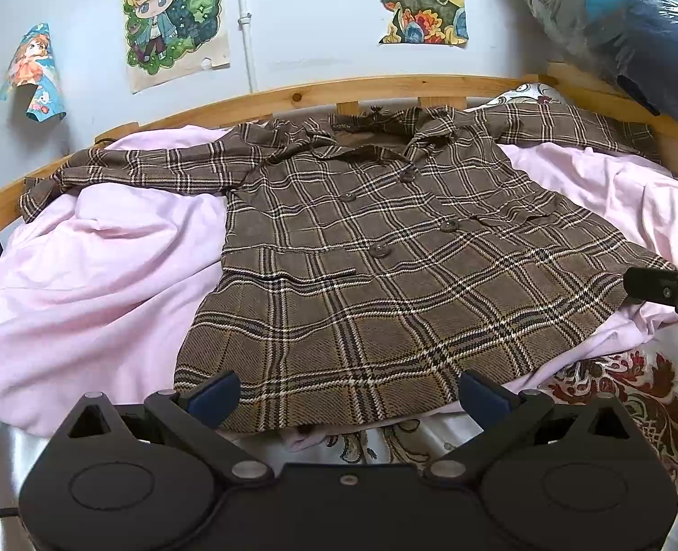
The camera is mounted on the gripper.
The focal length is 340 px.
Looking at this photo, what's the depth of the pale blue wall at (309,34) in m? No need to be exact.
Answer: 0.65
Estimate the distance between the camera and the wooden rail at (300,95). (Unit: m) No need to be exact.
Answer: 0.66
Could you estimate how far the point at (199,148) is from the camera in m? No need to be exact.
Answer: 0.46
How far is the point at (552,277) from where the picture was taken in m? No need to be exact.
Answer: 0.26
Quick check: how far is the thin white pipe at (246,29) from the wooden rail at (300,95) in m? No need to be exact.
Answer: 0.23
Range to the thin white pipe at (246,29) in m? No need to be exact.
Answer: 0.62
